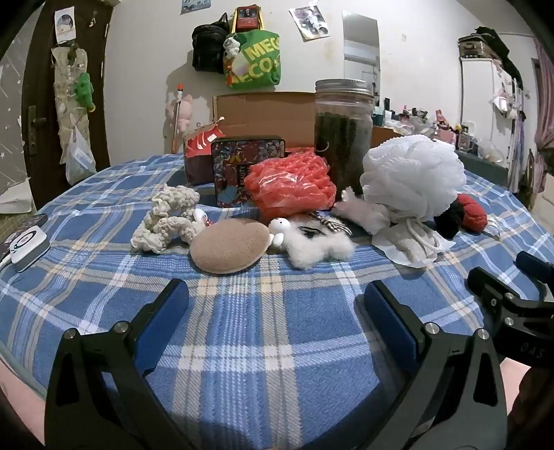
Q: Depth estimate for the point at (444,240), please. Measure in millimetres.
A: 132
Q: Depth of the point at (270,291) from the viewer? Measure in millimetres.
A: 112
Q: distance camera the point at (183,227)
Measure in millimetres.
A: 141
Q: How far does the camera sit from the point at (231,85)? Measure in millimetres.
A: 1013
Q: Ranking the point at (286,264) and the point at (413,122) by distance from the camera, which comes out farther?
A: point at (413,122)
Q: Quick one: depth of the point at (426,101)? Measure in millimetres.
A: 1216
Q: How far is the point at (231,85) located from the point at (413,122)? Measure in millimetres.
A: 1129
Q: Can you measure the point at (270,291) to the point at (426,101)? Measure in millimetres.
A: 1951
